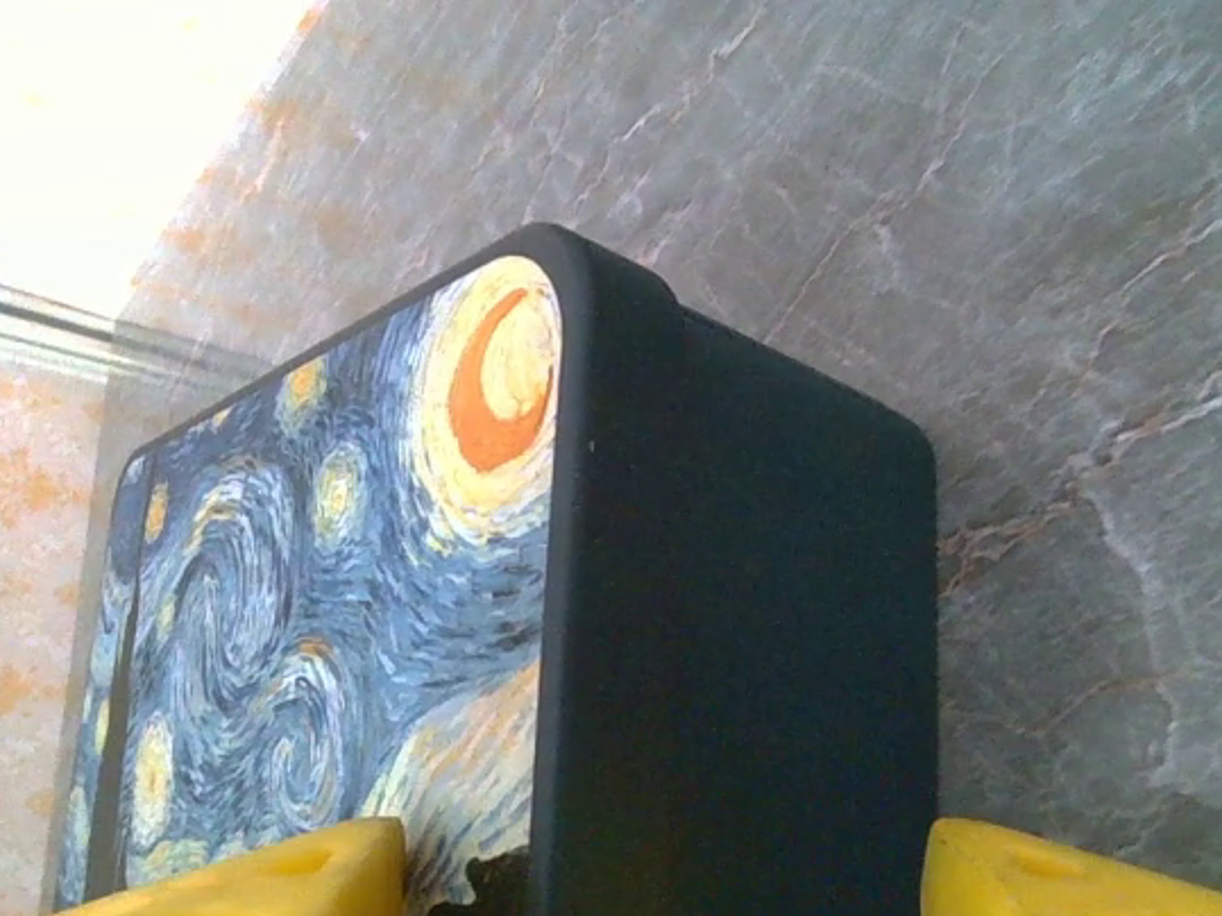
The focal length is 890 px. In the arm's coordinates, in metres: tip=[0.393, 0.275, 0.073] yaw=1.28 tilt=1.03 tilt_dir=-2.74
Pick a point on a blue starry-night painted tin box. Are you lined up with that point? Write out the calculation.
Blue starry-night painted tin box: pixel (542, 572)
Where the gripper would land if lowered vertically: (674, 863)
Offset right in the picture ~ 0.003 m
Offset up in the picture ~ 0.027 m
Picture right, in the arm's axes = (cos(yaw), sin(yaw)) = (cos(1.28), sin(1.28)) = (0.287, 0.958)
Picture up, in the arm's axes = (-sin(yaw), cos(yaw)) = (-0.958, 0.287)
Move = offset right * picture right + offset up * picture up = 0.003 * (0.287, 0.958) + 0.027 * (-0.958, 0.287) = (-0.025, 0.011) m
Target = tip + move = (0.393, 0.275) + (-0.025, 0.011) = (0.368, 0.286) m
Length of the move = sqrt((-0.025)**2 + 0.011**2) = 0.027 m
Lined up (within 0.02 m)? 0.027 >= 0.02, so no
